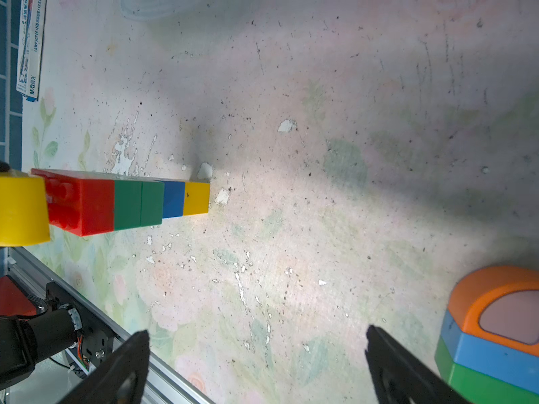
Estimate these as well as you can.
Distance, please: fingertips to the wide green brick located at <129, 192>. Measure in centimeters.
12 centimeters
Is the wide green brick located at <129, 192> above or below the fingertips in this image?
above
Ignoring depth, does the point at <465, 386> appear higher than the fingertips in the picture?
no
